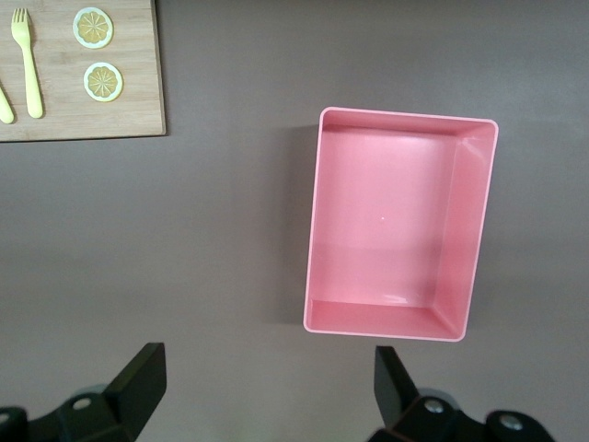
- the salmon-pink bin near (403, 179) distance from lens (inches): 23
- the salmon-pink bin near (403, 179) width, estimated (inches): 10
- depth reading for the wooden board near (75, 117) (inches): 22
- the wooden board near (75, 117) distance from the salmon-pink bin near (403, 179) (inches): 21
